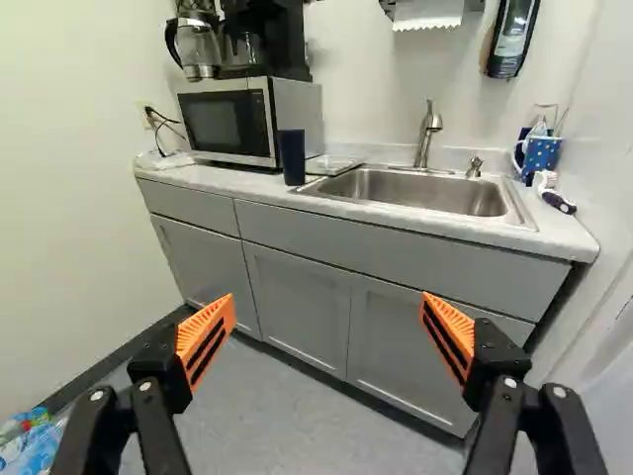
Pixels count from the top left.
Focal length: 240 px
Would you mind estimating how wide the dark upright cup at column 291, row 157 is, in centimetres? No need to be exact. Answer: It's about 7 centimetres across.
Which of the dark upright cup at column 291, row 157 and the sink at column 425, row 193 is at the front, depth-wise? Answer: The dark upright cup is nearer.
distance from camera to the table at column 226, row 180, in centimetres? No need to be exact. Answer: Approximately 82 centimetres.
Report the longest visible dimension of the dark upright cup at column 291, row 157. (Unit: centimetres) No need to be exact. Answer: It's about 16 centimetres long.
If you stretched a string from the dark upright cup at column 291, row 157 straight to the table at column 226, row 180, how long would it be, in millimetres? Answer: Just about 276 millimetres.
